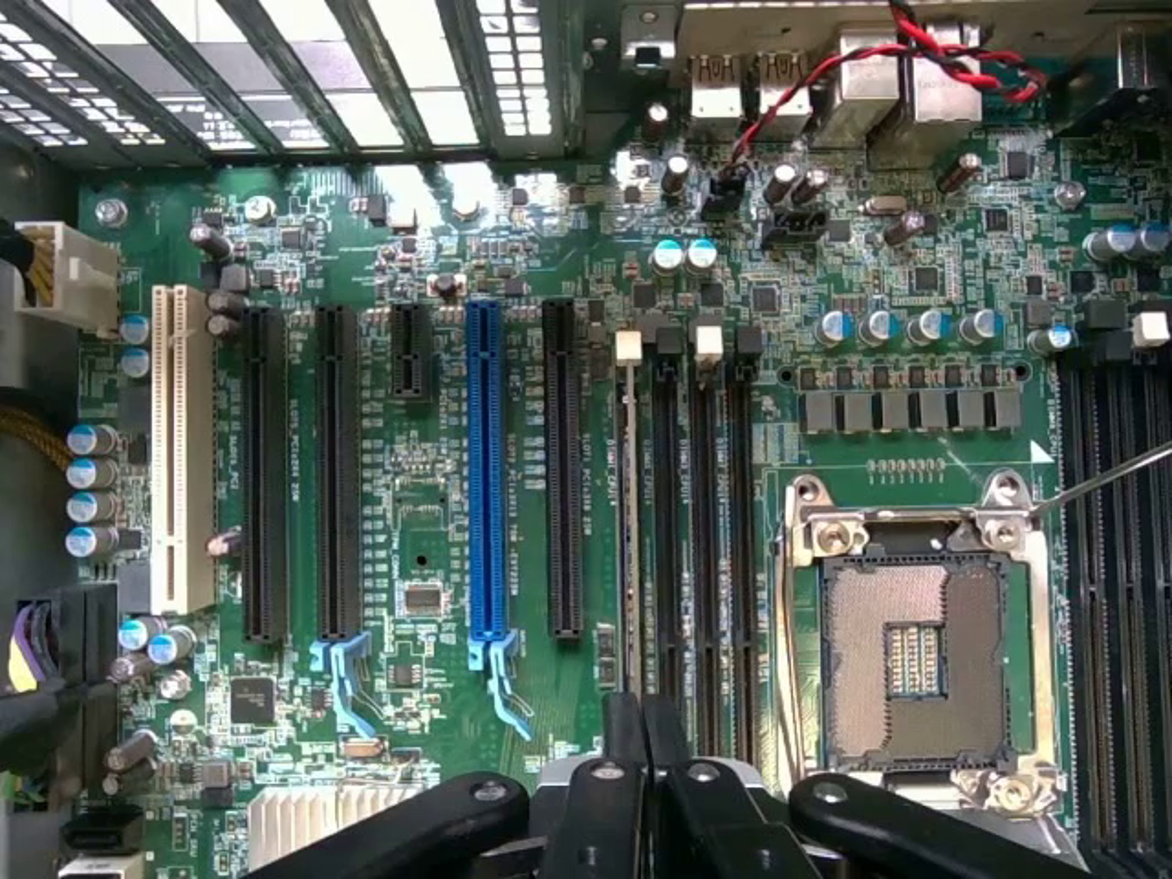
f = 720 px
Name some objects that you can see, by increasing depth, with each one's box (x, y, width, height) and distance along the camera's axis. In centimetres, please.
cylindrical capacitor: [117, 615, 50, 37]; 19.1 cm
cylindrical capacitor: [66, 491, 51, 35]; 19.2 cm
cylindrical capacitor: [146, 626, 50, 39]; 19.2 cm
cylindrical capacitor: [66, 425, 53, 31]; 19.3 cm
cylindrical capacitor: [764, 163, 34, 44]; 19.3 cm
cylindrical capacitor: [104, 729, 53, 44]; 19.3 cm
cylindrical capacitor: [936, 152, 46, 42]; 19.3 cm
cylindrical capacitor: [791, 168, 39, 39]; 19.3 cm
cylindrical capacitor: [661, 154, 29, 42]; 19.3 cm
cylindrical capacitor: [189, 223, 44, 37]; 19.4 cm
cylindrical capacitor: [685, 238, 33, 37]; 19.5 cm
cylindrical capacitor: [650, 240, 35, 37]; 19.6 cm
cylindrical capacitor: [958, 309, 40, 37]; 19.6 cm
cylindrical capacitor: [906, 308, 41, 38]; 19.6 cm
black expansion slot: [242, 308, 46, 337]; 19.6 cm
cylindrical capacitor: [883, 211, 44, 36]; 19.6 cm
cylindrical capacitor: [857, 309, 38, 37]; 19.6 cm
cylindrical capacitor: [1082, 225, 55, 39]; 19.7 cm
black expansion slot: [315, 306, 48, 335]; 19.7 cm
black expansion slot: [542, 300, 40, 339]; 19.9 cm

